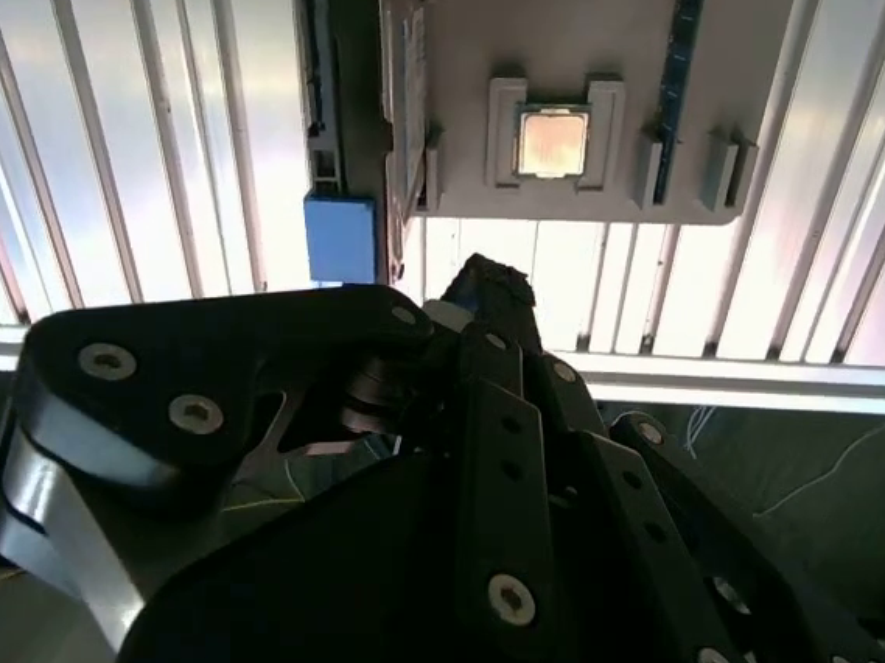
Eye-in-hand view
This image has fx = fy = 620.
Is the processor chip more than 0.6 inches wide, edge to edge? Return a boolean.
True
